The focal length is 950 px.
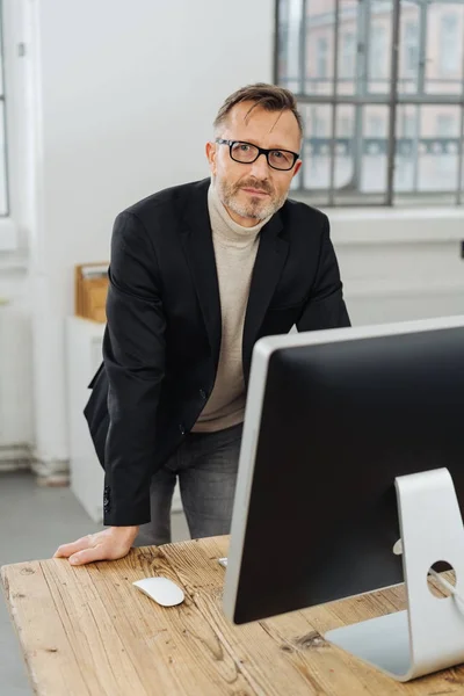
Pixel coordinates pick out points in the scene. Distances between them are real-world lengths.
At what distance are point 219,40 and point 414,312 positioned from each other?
1.62 meters

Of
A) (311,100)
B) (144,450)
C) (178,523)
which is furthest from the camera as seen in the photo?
(311,100)

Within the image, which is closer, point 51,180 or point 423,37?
point 51,180

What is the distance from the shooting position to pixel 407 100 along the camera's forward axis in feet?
16.1

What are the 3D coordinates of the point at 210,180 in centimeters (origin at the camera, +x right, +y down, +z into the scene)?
(-5, -37, 211)

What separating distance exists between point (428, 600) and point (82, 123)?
3.15 metres

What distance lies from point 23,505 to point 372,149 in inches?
98.8

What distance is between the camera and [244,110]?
181 cm

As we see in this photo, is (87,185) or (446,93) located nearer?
(87,185)

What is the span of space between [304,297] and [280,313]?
7 centimetres

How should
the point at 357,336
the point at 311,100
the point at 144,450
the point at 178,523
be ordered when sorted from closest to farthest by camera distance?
the point at 357,336
the point at 144,450
the point at 178,523
the point at 311,100

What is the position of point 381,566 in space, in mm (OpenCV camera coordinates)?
(210, 309, 1342)

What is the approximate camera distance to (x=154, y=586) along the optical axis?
1588mm

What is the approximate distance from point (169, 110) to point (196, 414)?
239cm

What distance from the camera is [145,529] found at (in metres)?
2.25

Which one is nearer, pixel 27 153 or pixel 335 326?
pixel 335 326

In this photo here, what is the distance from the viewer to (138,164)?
4137 mm

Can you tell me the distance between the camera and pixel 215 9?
4113 millimetres

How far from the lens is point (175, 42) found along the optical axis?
4098mm

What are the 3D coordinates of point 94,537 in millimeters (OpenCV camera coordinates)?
(-254, 350, 1754)

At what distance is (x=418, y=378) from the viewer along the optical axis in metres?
1.24

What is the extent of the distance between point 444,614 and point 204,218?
1019 millimetres

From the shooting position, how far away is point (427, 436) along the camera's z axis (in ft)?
4.21
